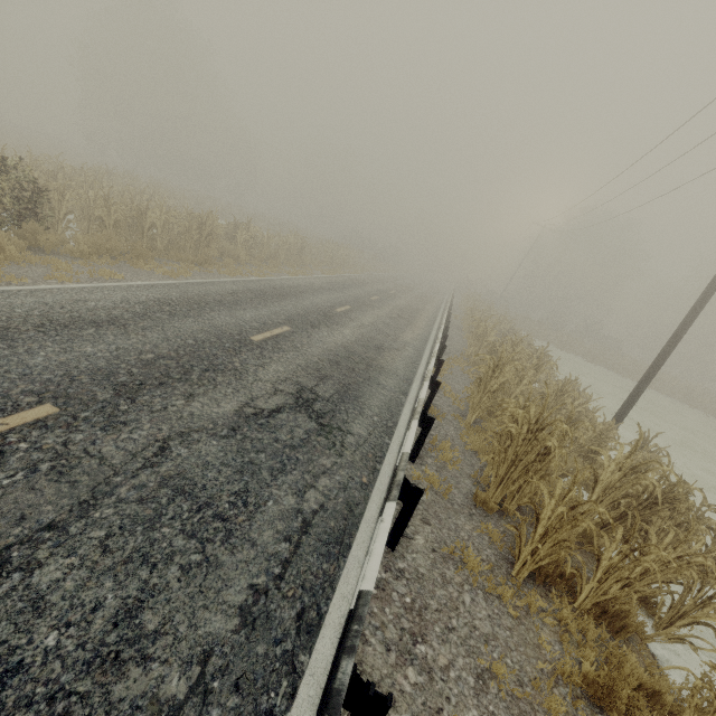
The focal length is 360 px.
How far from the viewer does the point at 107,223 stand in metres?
11.1

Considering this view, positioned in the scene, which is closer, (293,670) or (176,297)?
(293,670)

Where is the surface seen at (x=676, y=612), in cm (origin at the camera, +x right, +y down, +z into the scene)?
(416, 332, 468)

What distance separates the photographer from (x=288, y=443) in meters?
4.89

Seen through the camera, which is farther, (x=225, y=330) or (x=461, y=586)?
(x=225, y=330)

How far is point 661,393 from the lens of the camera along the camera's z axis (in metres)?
30.7

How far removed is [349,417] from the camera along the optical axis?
20.4 feet

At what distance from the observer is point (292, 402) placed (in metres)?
5.94

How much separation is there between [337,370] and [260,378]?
2095mm

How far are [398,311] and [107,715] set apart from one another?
17219 mm

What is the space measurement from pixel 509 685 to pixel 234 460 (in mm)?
3438

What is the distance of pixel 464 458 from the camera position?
22.4 ft

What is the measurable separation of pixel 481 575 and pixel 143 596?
3.56 meters

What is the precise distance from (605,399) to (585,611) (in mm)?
21607

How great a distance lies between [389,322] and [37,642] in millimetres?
13507

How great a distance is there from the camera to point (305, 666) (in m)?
2.63

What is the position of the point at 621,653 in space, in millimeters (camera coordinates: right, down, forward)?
(2814, 3161, 3824)

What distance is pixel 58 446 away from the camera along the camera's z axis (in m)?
3.47

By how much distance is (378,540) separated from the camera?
9.50 ft

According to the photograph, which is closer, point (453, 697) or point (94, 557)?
point (94, 557)

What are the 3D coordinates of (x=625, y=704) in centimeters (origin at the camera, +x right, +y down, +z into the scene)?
(246, 318, 329)

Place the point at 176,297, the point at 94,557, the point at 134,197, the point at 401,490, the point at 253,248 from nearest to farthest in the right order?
the point at 94,557 → the point at 401,490 → the point at 176,297 → the point at 134,197 → the point at 253,248

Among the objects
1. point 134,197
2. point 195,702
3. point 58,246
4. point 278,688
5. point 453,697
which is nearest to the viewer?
point 195,702
